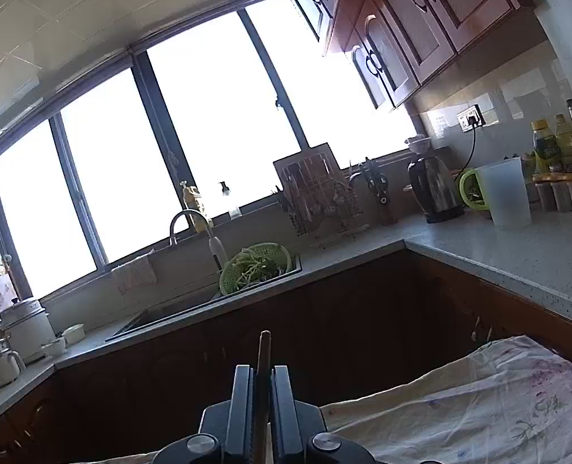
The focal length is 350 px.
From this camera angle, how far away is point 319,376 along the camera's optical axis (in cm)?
110.3

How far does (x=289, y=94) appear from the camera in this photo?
1.790 metres

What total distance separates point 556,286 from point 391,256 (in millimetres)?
696

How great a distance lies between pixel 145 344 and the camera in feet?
3.615

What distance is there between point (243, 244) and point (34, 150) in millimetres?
1579

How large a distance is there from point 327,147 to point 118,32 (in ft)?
4.424

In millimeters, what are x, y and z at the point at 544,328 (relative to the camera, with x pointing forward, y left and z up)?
(404, -394, -125)

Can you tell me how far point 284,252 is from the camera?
1.360 m

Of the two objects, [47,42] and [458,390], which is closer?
[458,390]

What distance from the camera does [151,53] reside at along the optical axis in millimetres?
1785

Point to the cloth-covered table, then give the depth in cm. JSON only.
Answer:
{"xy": [532, 451], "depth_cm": 20.5}

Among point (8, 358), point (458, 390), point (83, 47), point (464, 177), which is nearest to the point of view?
point (458, 390)

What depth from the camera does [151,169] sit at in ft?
6.001

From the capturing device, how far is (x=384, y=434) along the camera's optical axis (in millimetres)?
319

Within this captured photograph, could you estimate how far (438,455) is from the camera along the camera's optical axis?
0.261 m

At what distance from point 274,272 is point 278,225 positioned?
35.9 centimetres

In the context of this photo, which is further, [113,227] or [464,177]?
[113,227]

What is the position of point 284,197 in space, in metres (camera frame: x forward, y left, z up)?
(1.446, 0.004, 0.143)

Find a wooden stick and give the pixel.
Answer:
[262, 350]
